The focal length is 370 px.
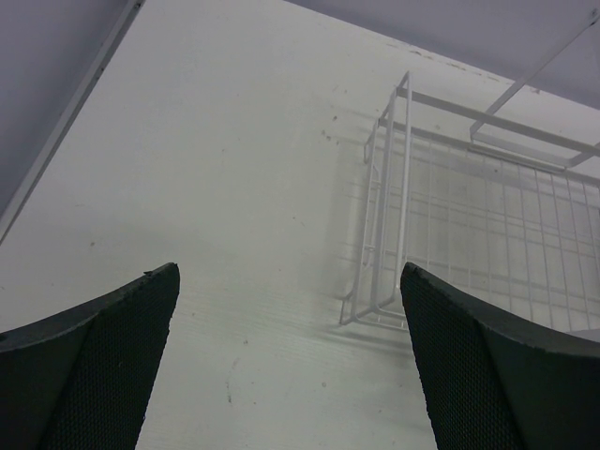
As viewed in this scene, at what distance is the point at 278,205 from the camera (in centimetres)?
44.7

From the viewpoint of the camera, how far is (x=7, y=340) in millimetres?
77

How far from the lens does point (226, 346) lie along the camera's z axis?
374mm

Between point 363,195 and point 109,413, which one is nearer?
point 109,413

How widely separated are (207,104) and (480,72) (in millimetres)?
467

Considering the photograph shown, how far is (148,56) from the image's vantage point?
0.491m

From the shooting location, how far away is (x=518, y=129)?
0.424 meters

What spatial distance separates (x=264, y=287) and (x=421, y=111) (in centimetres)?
36.6

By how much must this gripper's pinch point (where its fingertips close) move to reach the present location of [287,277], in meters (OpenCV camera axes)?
(-0.013, 0.032, 0.266)

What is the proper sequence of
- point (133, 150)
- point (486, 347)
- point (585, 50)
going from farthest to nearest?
point (585, 50)
point (133, 150)
point (486, 347)

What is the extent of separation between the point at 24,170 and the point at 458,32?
65.8 cm

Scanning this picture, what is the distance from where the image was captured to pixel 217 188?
438mm

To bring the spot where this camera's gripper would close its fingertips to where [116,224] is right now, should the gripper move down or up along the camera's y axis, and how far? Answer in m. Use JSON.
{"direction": "up", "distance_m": 0.028}

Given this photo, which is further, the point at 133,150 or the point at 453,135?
the point at 453,135

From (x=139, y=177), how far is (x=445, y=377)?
409 mm

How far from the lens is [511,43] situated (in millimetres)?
600

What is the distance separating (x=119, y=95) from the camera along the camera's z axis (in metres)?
0.460

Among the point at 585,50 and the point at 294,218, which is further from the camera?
the point at 585,50

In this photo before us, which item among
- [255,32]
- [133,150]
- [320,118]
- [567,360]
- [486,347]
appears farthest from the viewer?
[255,32]

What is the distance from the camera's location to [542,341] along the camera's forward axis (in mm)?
72

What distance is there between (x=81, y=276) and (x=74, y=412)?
13.33 inches

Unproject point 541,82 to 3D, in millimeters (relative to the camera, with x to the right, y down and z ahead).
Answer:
(422, -262, 648)

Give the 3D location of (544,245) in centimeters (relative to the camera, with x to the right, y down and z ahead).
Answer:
(33.1, 2.4, 50.2)

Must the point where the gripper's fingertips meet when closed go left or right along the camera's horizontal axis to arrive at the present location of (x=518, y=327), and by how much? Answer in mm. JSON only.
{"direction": "right", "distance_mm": 57}

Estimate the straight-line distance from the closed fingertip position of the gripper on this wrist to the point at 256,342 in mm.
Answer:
256

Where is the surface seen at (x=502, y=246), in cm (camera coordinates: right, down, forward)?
(26.8, 2.4, 49.3)

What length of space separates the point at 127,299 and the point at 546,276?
0.537m
